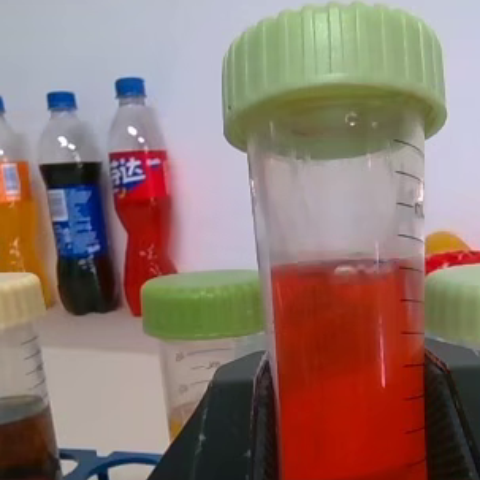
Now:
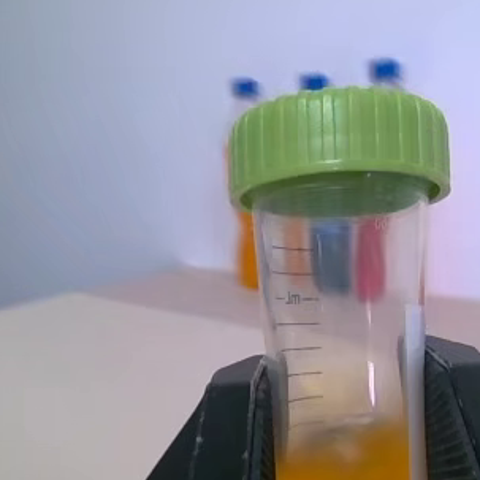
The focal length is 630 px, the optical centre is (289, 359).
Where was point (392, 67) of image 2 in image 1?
[138, 85]
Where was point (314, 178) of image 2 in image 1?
moved
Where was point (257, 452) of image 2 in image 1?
on the gripper
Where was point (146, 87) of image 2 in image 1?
out of view
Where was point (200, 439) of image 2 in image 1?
on the gripper
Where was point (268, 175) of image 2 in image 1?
moved
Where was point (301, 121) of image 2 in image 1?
moved
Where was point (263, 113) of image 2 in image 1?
moved
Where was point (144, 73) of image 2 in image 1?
out of view
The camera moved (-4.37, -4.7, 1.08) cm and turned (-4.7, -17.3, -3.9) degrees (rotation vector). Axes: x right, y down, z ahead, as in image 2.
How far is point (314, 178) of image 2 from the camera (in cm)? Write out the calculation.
In image 1: it moved, so can't triangulate
Depth ≈ 8.2 cm
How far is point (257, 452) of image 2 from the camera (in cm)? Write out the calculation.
In image 1: it moves with the camera, so can't triangulate
Depth ≈ 7.5 cm
